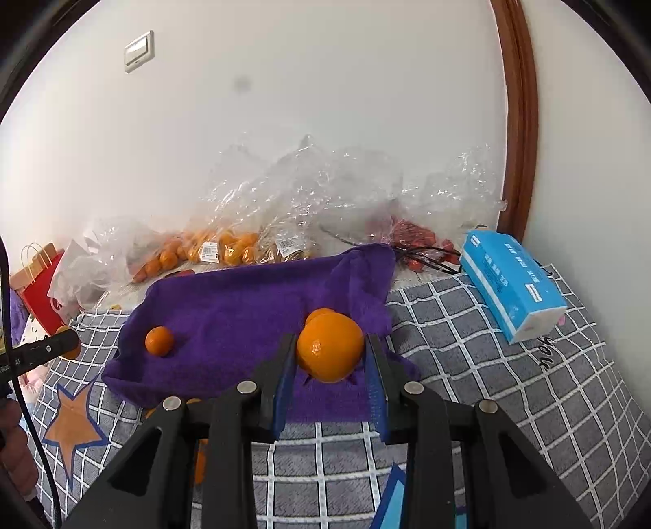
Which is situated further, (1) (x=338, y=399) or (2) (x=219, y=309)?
(2) (x=219, y=309)

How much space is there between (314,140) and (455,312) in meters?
0.375

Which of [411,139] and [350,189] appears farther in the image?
[411,139]

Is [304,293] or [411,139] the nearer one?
[304,293]

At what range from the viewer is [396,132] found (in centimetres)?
40.8

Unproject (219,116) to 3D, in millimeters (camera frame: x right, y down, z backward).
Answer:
(-214, -307, -376)

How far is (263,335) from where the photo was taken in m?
0.288

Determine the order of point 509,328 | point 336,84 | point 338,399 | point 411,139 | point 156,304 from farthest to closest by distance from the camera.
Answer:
point 411,139 > point 336,84 > point 156,304 > point 509,328 > point 338,399

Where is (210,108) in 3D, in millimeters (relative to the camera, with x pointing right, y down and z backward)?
(-231, -324, -363)

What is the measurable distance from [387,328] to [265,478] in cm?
17.9

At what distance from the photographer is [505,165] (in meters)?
0.424

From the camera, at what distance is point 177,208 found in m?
0.475

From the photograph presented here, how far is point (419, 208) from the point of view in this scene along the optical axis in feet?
1.351

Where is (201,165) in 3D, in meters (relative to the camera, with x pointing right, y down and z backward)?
(-0.265, -0.228, -0.429)

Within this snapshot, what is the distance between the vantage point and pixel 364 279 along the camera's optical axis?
314 millimetres

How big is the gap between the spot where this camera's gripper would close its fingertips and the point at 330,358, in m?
0.026

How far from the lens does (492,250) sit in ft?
0.880

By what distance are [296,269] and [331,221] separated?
87mm

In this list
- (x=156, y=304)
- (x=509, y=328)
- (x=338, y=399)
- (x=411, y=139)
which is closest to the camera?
(x=338, y=399)

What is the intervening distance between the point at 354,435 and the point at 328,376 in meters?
0.128

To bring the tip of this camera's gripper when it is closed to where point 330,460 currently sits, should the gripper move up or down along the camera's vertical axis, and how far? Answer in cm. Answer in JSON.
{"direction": "down", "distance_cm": 11.7}

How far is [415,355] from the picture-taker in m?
0.239

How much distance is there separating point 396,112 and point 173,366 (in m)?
0.541

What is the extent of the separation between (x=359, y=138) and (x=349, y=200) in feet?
0.568

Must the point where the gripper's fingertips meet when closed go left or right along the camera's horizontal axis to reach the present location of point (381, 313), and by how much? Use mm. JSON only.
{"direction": "right", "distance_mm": 51}

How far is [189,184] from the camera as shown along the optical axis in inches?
17.67

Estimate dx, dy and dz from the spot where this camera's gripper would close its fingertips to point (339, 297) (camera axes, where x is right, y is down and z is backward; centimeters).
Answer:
(1.0, -1.1, -18.2)
